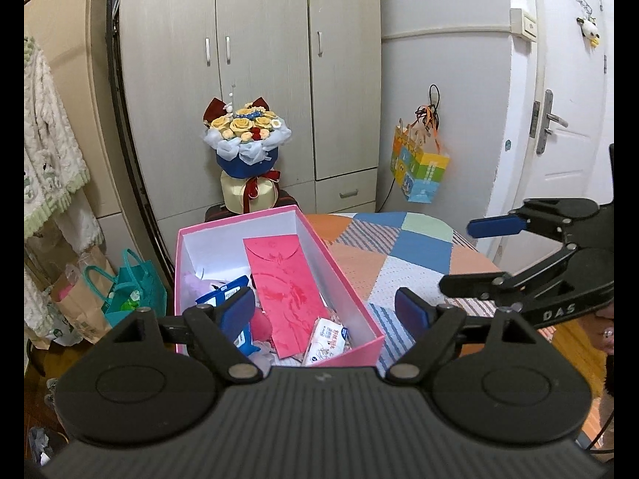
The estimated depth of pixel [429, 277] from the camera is 47.4 cm.
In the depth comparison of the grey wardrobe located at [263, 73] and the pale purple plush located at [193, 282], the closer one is the pale purple plush.
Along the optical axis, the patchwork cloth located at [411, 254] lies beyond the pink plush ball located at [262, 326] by 21.9 cm.
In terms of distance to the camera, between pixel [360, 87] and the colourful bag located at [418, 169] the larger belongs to pixel [360, 87].
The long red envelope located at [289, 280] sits 38.2 cm from the camera.
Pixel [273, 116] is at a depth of 81.2 cm.
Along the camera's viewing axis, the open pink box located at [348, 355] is 24.1 cm out.
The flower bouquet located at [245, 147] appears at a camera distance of 73.3 cm.
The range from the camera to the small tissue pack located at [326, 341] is 32.8 cm.
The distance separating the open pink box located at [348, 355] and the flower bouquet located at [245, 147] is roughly 64.9 cm.
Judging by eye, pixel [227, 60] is 80.9 cm from the camera.
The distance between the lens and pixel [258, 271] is 37.4 cm.
